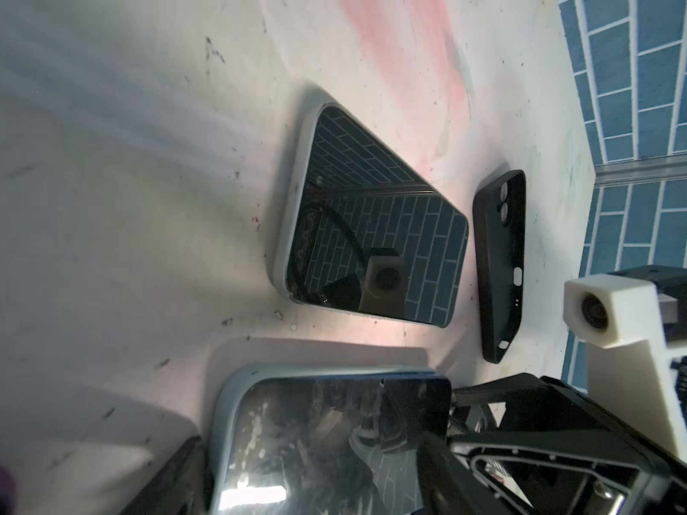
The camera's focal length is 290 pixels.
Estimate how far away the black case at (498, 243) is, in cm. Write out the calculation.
Real size ≈ 15.5 cm
Edges: (497, 362), (499, 177)
Size in pixels = √((499 − 497)² + (362 − 177)²) = 185 px
Distance from the camera = focal length × real size / size in pixels = 290 × 15.5 / 185 = 24.3 cm
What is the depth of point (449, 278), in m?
0.183
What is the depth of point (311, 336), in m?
0.125
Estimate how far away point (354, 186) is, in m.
0.120
